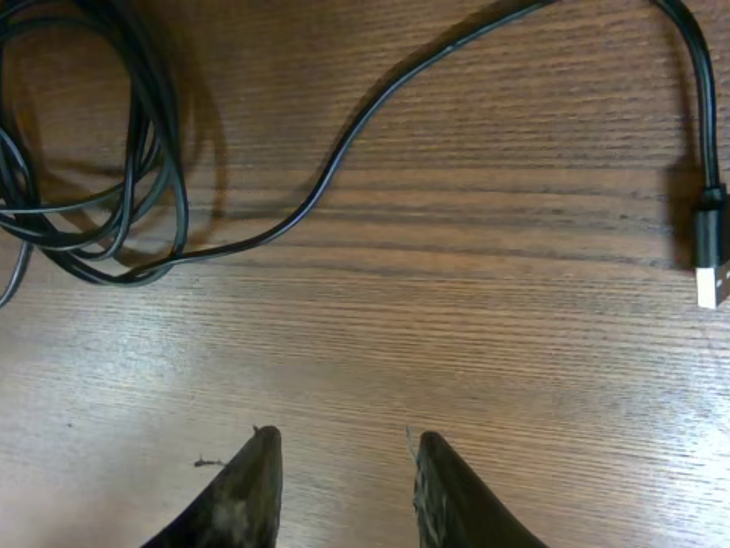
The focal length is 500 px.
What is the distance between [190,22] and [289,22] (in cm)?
3.6

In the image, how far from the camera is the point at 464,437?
192 mm

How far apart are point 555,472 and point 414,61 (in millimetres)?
153

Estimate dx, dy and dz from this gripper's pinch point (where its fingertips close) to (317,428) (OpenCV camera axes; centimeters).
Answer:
(-1.8, 3.2, 11.9)

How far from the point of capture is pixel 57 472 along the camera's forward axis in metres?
0.295

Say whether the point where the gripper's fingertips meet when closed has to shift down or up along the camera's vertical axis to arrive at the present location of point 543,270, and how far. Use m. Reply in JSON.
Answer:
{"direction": "up", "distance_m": 0.036}

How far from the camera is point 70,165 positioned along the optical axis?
20.0 centimetres

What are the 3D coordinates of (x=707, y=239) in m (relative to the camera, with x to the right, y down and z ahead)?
(0.092, -0.009, 0.133)

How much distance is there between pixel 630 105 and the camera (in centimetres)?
13.3

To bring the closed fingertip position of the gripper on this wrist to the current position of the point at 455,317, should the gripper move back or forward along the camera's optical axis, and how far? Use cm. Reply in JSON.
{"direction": "forward", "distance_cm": 7.8}

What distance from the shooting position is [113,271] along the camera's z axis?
216 millimetres

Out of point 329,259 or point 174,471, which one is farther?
point 174,471

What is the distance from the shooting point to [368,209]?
168 millimetres

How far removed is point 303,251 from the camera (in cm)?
18.2

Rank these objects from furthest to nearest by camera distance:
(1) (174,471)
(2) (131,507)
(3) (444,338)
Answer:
1. (2) (131,507)
2. (1) (174,471)
3. (3) (444,338)

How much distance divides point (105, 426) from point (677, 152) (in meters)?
0.282

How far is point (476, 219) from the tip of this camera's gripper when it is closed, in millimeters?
90

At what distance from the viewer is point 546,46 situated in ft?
0.439

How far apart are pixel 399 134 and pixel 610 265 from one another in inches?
2.99

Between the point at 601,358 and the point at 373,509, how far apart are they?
123mm

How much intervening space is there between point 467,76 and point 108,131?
13.7cm

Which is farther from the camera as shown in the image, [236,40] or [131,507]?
[131,507]

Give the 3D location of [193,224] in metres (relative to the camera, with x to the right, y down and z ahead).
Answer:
(-0.067, -0.019, 0.192)

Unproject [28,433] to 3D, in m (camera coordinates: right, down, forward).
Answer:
(-0.201, 0.095, 0.288)

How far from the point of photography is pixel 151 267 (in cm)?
20.0

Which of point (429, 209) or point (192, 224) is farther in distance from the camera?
point (192, 224)

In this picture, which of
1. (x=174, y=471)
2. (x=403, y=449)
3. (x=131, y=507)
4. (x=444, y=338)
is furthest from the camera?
(x=131, y=507)
